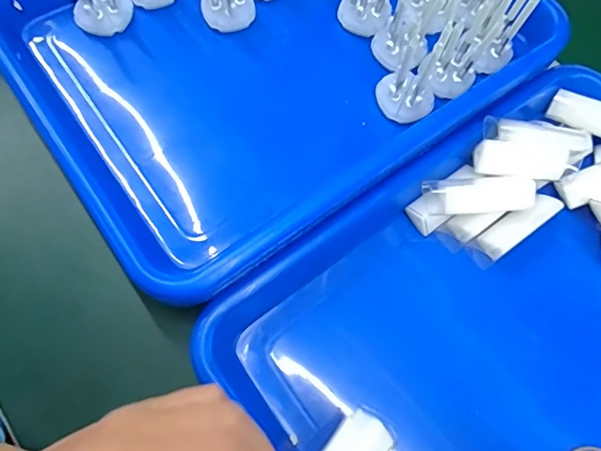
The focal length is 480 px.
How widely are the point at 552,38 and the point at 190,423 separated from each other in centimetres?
32.1

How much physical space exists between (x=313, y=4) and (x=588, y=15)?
0.537m

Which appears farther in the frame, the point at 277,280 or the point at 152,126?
the point at 152,126

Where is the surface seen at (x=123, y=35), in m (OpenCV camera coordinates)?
(-0.121, -0.131, 0.324)

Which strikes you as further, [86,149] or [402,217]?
[402,217]

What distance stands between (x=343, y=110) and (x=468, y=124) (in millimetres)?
81

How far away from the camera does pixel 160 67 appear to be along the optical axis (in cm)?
32.1

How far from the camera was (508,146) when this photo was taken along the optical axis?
29.4 cm

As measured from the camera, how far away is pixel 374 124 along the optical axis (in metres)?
0.314

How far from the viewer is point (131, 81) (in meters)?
0.319

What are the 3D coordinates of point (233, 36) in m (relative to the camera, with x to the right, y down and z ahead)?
(-0.047, -0.132, 0.331)

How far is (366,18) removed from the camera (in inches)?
12.99

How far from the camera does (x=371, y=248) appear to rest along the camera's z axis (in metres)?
0.301

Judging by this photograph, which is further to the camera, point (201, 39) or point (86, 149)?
point (201, 39)

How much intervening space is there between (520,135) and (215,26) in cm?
21.5

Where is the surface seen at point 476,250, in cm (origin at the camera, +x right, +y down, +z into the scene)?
(11.1, 1.6, 30.3)

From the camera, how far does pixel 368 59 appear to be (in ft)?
1.077

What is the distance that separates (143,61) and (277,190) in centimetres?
13.1

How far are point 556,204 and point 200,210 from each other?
22.4cm

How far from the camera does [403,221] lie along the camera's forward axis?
305mm

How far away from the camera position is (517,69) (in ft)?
1.017
